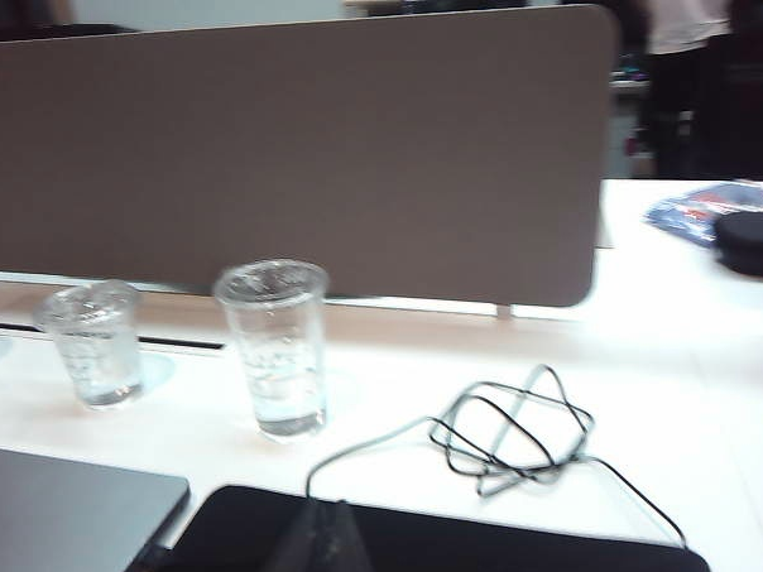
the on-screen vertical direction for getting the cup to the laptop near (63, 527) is down
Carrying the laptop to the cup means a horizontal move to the right in the frame.
